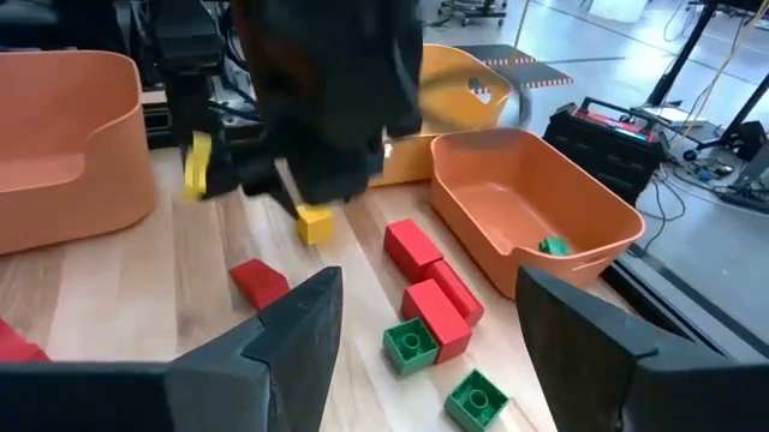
(1) Suppose the image is cut in two down the middle and only the left piece is saved. Is the orange bin located at (513,196) in the saved piece?
Solution: no
(2) For a person standing where the camera is and facing the same way, which hand, left or right, is nearer to the orange bin located at (513,196)?
Solution: right
